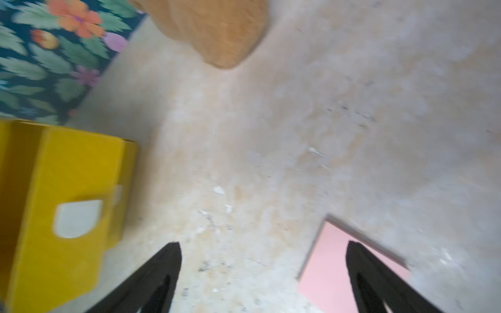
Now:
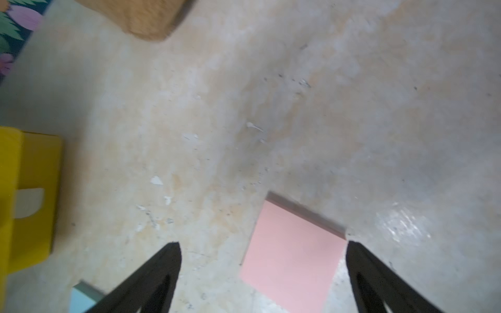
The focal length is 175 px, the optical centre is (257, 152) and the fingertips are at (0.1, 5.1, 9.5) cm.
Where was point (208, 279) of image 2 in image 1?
[263, 287]
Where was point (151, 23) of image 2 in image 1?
[223, 53]
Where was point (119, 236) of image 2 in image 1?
[181, 234]
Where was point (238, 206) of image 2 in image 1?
[297, 223]
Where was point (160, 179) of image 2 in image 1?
[222, 189]
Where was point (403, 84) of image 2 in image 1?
[475, 126]
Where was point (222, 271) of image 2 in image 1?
[277, 281]
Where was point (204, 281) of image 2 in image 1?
[259, 288]
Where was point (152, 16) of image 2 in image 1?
[226, 49]
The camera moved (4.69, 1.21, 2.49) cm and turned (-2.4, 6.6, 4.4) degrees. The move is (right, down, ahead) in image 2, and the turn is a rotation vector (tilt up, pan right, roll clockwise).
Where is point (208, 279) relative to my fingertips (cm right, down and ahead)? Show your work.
Match in image 1: (263, 287)
Lens distortion: small
Without the rotation = (263, 287) rotated by (2.4, -6.6, -4.4) degrees = (253, 276)
Parallax in x = 253 - 208 = 45 px
Pixels from centre = 253 - 257 = -4 px
Depth = (focal length * move right - pixels from centre * move ahead) / parallax = (175 * 4.69 - (-4) * 2.49) / 45 = (820.75 - (-9.96)) / 45 = 830.71 / 45 = 18.5 cm
Right of the camera ≈ -5.2 cm
Down from the camera ≈ 12.6 cm
Offset = (right, down, depth) - fingertips = (-5.2, 12.6, 18.5) - (0.1, 5.1, 9.5) = (-5.3, 7.5, 9.0) cm
Between the fingers? no
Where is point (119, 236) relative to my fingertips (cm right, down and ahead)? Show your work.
Match in image 1: (181, 234)
Lens distortion: small
Without the rotation = (181, 234) rotated by (2.4, -6.6, -4.4) degrees = (164, 236)
Parallax in x = 164 - 119 = 45 px
Pixels from centre = 164 - 257 = -93 px
Depth = (focal length * move right - pixels from centre * move ahead) / parallax = (175 * 4.69 - (-93) * 2.49) / 45 = (820.75 - (-231.57)) / 45 = 1052.32 / 45 = 23.4 cm
Right of the camera ≈ -18.7 cm
Down from the camera ≈ 10.4 cm
Offset = (right, down, depth) - fingertips = (-18.7, 10.4, 23.4) - (0.1, 5.1, 9.5) = (-18.8, 5.3, 13.9) cm
Between the fingers? no
